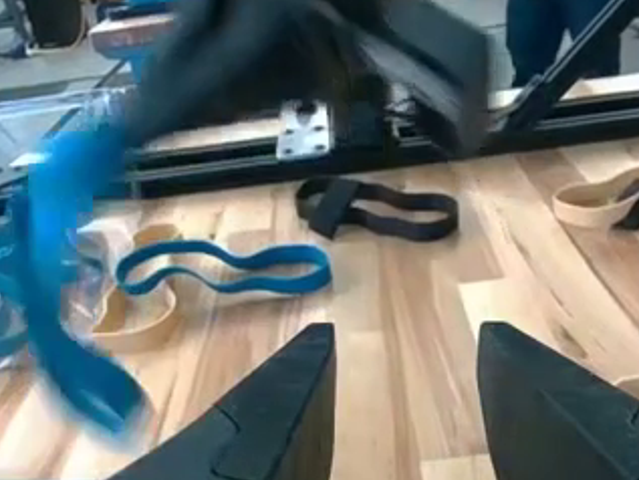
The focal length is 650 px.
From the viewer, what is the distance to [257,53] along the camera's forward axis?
22.4 centimetres

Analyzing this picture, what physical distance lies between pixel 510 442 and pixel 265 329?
0.332 metres

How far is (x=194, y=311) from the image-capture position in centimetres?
44.4

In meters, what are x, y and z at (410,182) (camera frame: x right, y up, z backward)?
(0.080, 0.050, -0.571)

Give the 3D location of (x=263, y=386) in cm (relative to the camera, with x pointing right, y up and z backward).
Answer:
(-0.7, -1.8, -8.0)

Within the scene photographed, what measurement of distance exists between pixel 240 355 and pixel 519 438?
32.1cm

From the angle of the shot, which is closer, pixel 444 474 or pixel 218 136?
pixel 444 474

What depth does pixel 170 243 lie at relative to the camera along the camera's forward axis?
487mm

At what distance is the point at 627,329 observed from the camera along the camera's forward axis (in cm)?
36.2

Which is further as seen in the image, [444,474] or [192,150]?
[192,150]

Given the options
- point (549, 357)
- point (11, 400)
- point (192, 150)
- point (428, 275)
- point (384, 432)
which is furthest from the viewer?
point (192, 150)

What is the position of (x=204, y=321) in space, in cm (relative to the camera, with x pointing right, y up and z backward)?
(-7.4, -5.3, -43.0)

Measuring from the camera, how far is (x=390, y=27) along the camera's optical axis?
20.0 centimetres

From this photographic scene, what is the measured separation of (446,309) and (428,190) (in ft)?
0.560

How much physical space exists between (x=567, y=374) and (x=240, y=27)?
0.175 m

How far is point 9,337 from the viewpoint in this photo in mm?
428

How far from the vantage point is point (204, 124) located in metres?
0.236

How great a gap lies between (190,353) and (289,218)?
6.73 inches

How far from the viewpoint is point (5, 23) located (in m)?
5.236

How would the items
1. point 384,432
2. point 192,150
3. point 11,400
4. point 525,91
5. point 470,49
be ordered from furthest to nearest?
point 192,150 > point 525,91 > point 11,400 > point 384,432 > point 470,49

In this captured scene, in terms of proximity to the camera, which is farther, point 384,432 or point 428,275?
point 428,275

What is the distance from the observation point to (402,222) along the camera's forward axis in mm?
482
